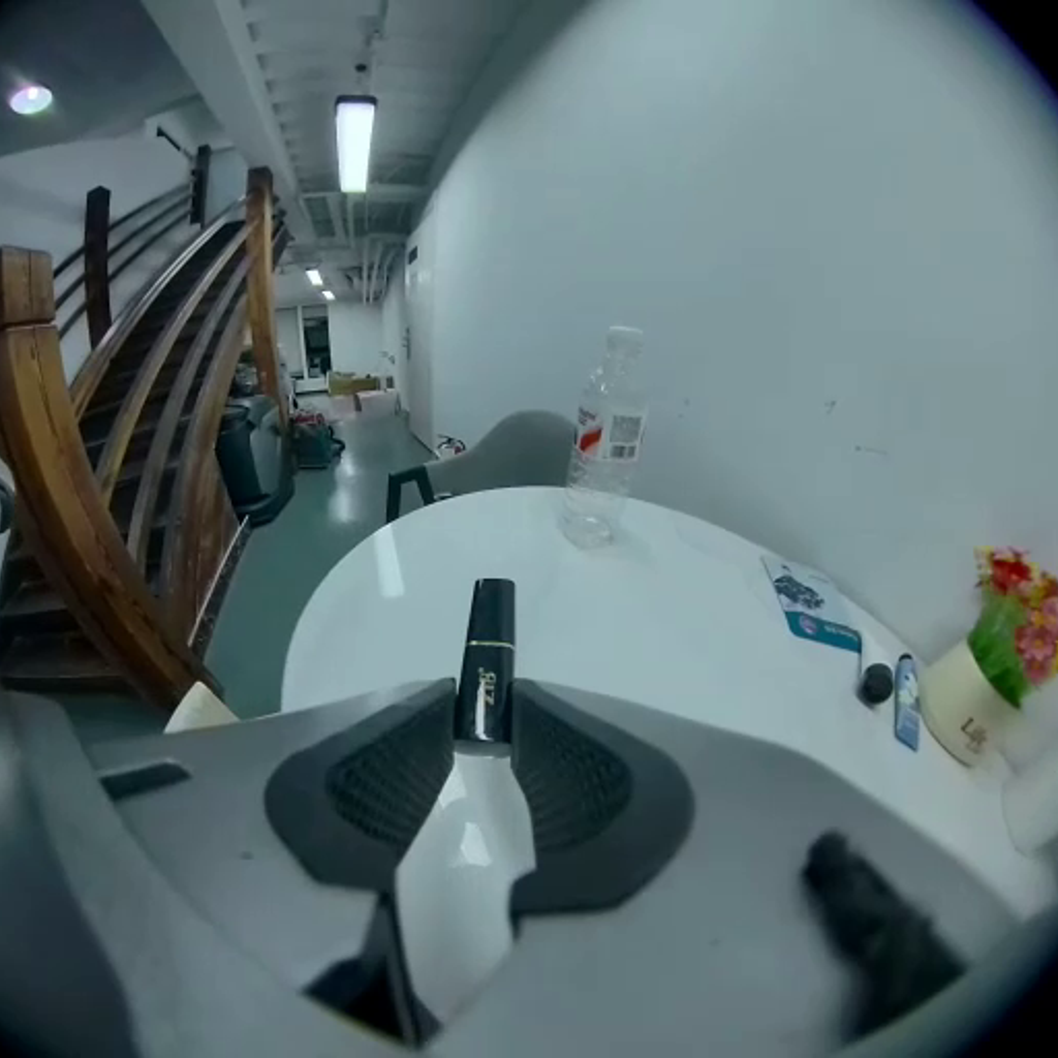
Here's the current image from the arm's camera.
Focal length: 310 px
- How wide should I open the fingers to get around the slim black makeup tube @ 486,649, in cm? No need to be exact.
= 2
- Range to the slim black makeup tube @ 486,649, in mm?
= 122
